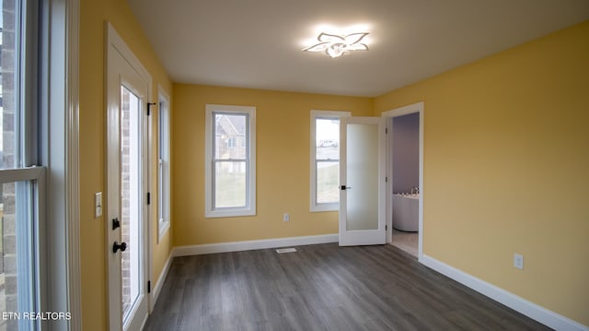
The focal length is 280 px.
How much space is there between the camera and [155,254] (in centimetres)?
283

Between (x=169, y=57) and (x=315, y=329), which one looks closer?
(x=315, y=329)

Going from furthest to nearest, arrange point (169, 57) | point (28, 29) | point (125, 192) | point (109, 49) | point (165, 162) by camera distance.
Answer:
point (165, 162), point (169, 57), point (125, 192), point (109, 49), point (28, 29)

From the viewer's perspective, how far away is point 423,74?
3.61m

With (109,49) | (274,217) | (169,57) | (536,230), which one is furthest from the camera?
(274,217)

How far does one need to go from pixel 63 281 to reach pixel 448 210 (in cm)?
376

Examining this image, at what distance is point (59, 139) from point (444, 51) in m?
3.20

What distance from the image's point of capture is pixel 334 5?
6.57 feet

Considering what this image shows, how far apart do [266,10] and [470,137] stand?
267cm

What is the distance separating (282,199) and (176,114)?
2.09 meters

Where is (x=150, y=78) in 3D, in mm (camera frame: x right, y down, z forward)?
(-1375, -826, 2635)

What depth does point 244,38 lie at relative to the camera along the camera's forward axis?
100 inches

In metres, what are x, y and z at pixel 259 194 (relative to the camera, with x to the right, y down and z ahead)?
(-0.56, 0.46, 4.46)

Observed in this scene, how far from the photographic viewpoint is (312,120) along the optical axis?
4707 mm

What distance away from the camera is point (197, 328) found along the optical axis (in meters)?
2.37

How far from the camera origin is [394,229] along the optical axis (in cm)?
582

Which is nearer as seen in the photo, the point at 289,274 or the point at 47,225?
the point at 47,225

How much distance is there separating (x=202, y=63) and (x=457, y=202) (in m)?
3.48

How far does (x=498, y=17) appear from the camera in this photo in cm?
215

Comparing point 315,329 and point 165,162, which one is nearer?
point 315,329

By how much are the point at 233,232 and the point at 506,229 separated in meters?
3.50

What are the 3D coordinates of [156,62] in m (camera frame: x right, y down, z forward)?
(-1.51, -1.13, 3.02)

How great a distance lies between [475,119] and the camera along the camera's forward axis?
3.14 meters
